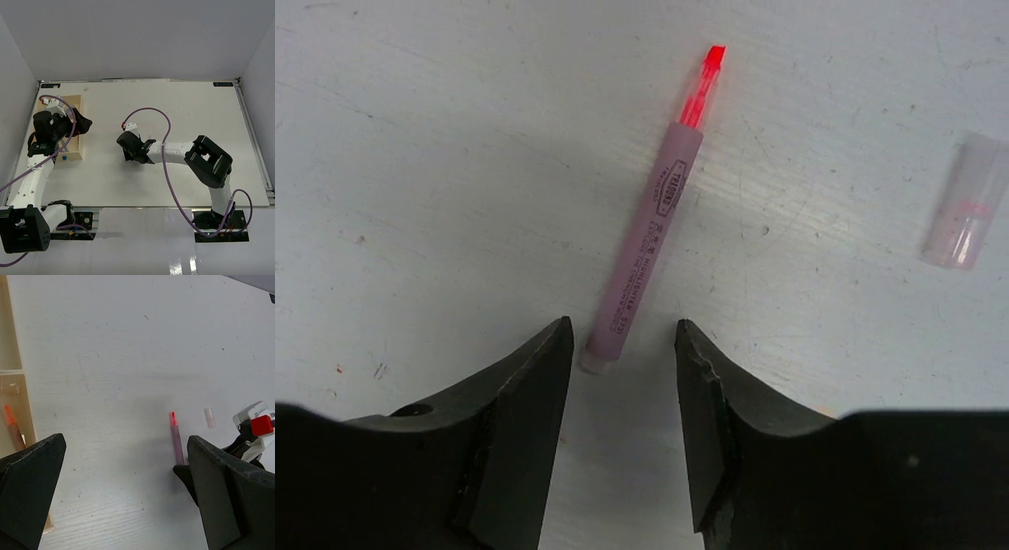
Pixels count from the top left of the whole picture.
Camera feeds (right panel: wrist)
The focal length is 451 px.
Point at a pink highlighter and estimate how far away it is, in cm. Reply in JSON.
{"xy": [647, 217], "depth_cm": 13.8}
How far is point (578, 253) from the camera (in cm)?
14.6
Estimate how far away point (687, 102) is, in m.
0.14
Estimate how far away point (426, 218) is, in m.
0.14
